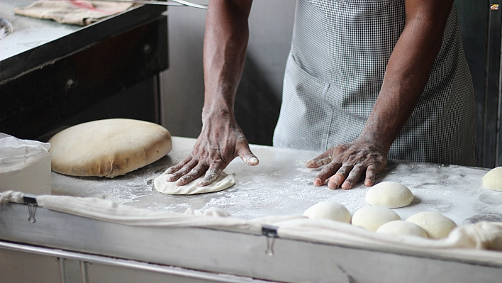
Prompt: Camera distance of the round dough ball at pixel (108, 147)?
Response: 5.6 ft

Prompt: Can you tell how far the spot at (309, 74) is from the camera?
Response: 6.4 ft

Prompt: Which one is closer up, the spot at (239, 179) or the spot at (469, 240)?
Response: the spot at (469, 240)

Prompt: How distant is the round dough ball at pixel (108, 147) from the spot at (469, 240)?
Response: 3.0 ft

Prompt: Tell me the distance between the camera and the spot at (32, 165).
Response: 4.9 ft

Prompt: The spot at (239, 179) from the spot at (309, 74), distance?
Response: 1.4 ft

